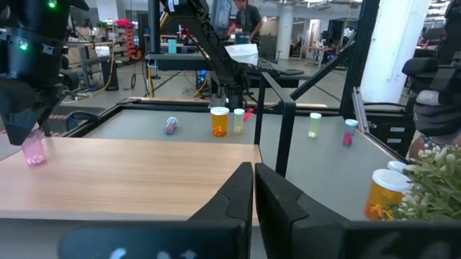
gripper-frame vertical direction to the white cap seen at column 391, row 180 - down
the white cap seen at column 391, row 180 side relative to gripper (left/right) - right
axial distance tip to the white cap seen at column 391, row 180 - 7in
